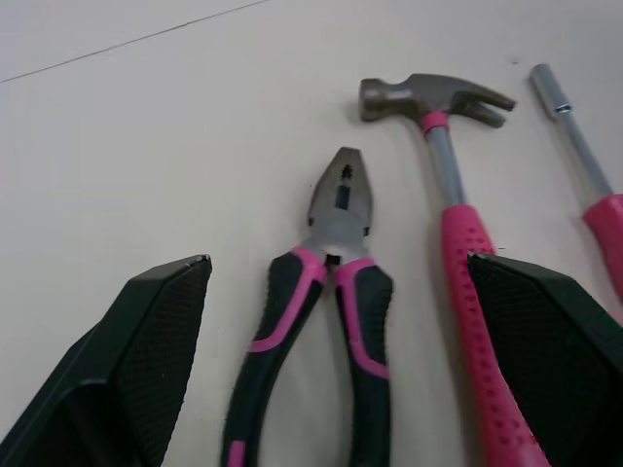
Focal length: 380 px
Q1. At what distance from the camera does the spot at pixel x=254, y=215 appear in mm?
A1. Approximately 177 millimeters.

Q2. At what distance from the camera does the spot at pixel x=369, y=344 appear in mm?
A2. Approximately 129 millimeters.

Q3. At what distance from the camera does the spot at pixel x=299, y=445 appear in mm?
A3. Approximately 132 millimeters.

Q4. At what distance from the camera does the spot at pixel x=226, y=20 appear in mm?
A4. Approximately 246 millimeters.

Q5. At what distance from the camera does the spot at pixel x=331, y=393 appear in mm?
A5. Approximately 140 millimeters.

